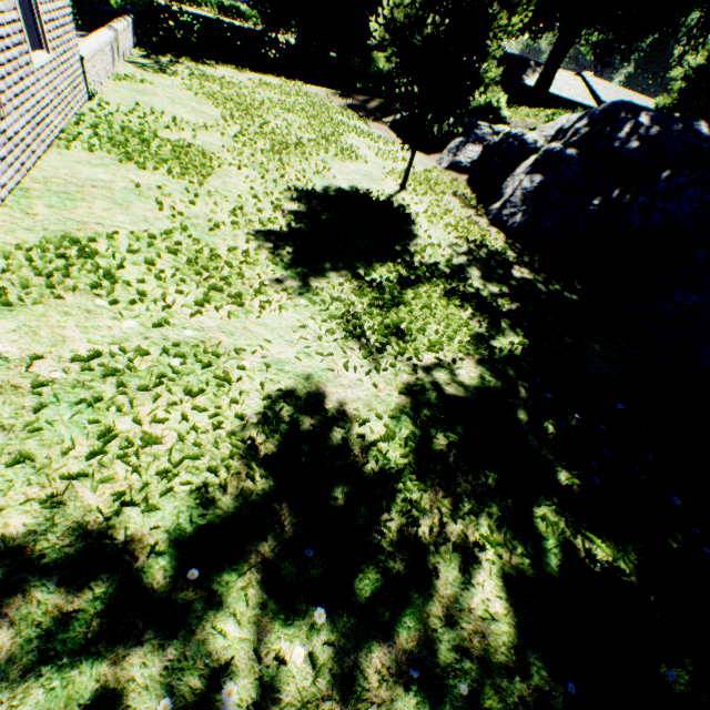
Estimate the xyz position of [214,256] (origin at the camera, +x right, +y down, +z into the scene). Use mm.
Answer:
(-1788, -1251, 4523)

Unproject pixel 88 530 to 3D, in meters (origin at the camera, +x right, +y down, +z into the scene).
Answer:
(-1.56, 1.03, 2.07)

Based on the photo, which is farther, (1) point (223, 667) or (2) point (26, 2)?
(2) point (26, 2)

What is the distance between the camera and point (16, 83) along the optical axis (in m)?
4.78

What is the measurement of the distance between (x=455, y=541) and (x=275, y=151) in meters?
9.17

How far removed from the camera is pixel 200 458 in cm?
255

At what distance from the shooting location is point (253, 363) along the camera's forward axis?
11.5ft

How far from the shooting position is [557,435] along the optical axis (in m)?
3.87

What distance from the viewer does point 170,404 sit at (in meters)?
2.74

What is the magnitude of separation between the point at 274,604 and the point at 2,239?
4.58m

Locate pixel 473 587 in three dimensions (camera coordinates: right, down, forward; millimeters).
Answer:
(861, 1694, 2588)

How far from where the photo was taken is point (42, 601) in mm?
1786

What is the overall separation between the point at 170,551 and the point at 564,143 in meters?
11.8

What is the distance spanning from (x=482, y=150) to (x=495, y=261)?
6.41m

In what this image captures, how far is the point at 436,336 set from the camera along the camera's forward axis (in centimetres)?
477

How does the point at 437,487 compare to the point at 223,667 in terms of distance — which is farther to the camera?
the point at 437,487

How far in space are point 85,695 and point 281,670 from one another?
0.91 metres

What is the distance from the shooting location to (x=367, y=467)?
308 cm

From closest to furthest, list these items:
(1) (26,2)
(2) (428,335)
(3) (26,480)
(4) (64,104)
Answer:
(3) (26,480) < (2) (428,335) < (1) (26,2) < (4) (64,104)

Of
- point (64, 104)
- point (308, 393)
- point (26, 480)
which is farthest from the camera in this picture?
point (64, 104)

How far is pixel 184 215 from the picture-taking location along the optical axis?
5.10 m

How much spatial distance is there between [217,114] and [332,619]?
39.2 feet

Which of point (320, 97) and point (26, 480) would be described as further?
point (320, 97)
